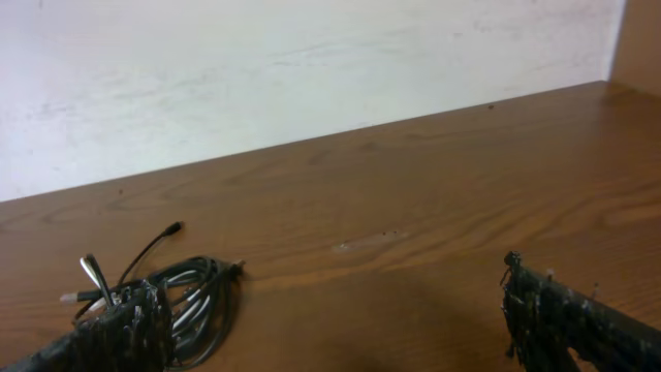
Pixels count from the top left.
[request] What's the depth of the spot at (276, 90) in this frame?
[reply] Roughly 57.3 cm.
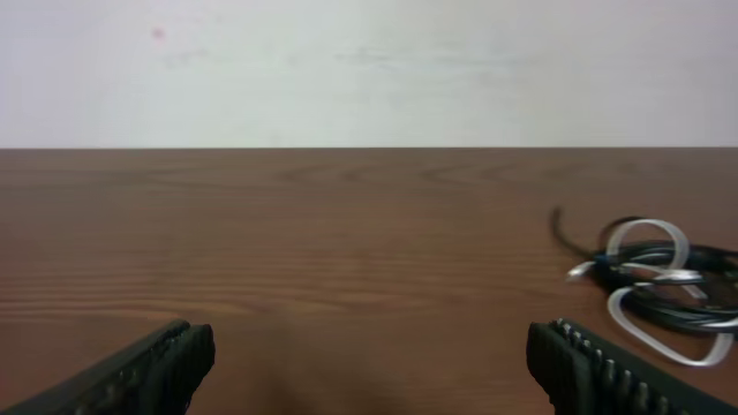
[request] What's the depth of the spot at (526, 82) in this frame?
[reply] Roughly 59.7 cm.
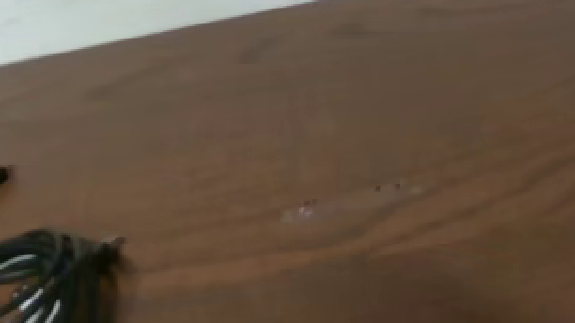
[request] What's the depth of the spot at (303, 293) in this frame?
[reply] Roughly 31.8 cm.
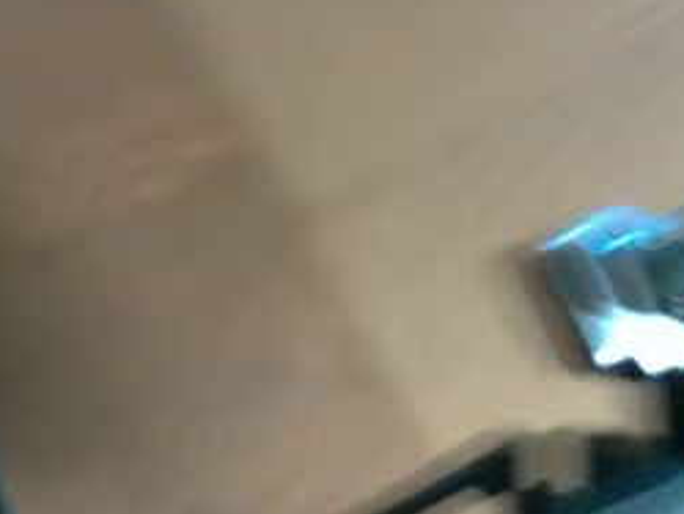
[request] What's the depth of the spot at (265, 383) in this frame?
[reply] Roughly 67.8 cm.
